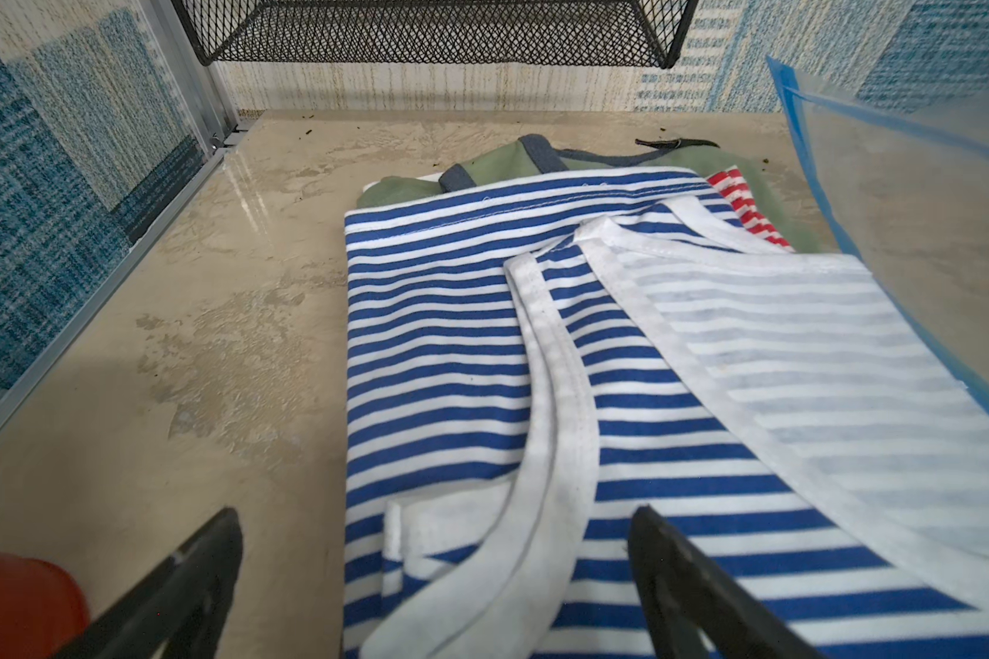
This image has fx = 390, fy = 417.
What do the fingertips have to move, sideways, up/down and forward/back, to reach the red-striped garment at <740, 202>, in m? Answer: 0.160 m to the right; 0.037 m up; 0.144 m forward.
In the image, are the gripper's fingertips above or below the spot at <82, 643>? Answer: Above.
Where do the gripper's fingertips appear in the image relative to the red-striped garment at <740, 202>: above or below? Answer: Below.
